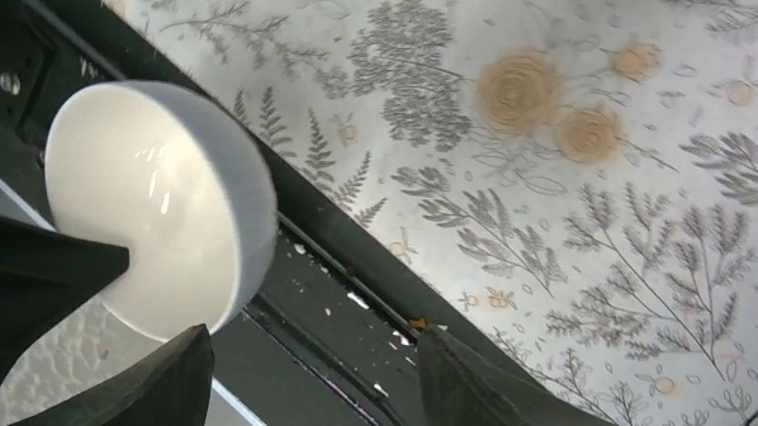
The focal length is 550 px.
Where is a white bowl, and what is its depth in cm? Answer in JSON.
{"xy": [159, 185], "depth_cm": 28.5}
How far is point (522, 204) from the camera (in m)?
0.293
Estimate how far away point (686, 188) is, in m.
0.264
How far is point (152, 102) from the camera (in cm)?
21.8
